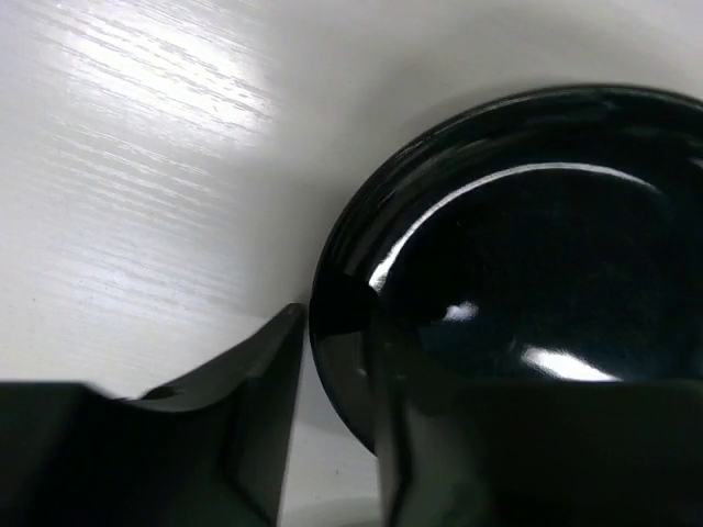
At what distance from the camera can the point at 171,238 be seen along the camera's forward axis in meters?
0.136

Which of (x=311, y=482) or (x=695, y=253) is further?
(x=311, y=482)

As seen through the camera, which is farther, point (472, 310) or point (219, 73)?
point (472, 310)

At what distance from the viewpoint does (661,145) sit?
0.130 m

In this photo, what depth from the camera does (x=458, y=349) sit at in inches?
6.11

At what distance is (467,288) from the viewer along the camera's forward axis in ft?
0.483

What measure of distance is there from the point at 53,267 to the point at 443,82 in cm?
13.4

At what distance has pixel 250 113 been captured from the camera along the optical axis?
12.4 cm

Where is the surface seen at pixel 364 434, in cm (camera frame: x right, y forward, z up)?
(0.5, 16.7, -6.5)

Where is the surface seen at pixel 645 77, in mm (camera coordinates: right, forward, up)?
(90, 130, 58)

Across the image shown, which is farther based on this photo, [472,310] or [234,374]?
[472,310]

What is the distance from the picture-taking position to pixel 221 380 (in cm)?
8.2

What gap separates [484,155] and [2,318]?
6.46 inches

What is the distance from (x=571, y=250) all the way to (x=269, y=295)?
10.3 centimetres

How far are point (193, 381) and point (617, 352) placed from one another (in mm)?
151

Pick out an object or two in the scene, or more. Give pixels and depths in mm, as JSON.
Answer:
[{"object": "plate", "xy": [528, 275], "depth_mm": 147}]

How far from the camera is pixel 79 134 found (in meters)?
0.122

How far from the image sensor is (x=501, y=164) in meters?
0.130
